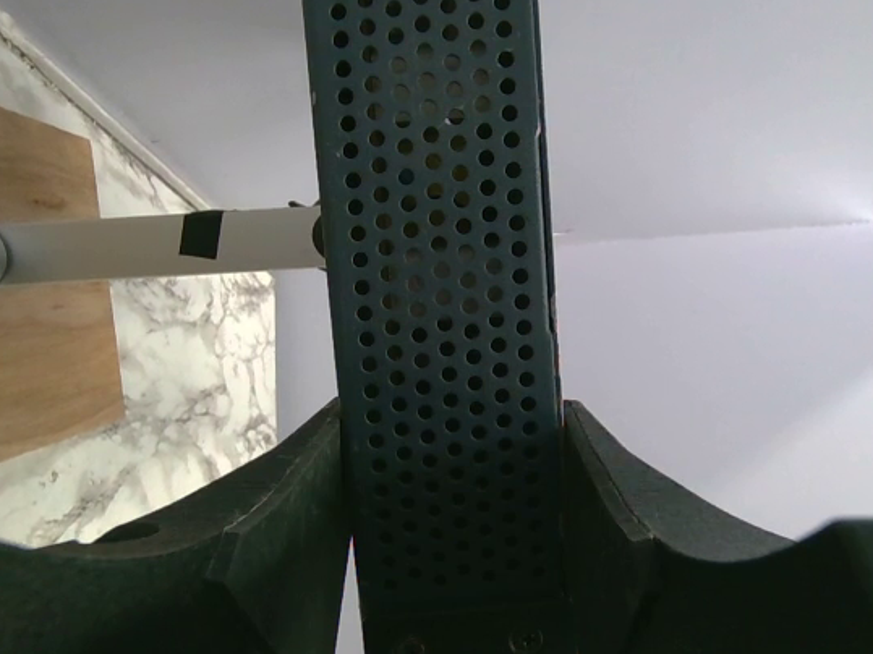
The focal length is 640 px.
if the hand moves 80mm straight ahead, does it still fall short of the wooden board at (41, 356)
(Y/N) Y.
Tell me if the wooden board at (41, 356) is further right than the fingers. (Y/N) N.
